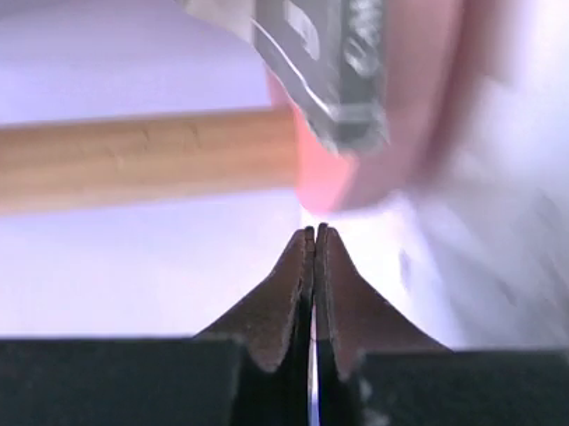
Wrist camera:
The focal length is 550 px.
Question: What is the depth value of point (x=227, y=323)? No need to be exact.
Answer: 9 cm.

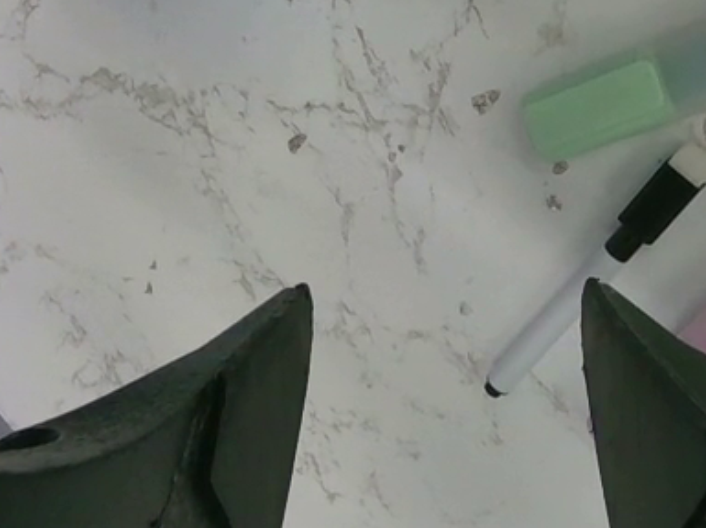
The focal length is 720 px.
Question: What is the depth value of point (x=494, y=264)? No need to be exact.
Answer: 25 cm.

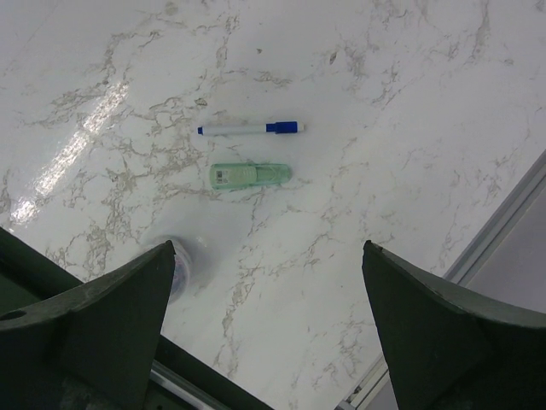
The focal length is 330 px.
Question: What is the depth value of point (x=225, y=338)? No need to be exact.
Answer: 38 cm.

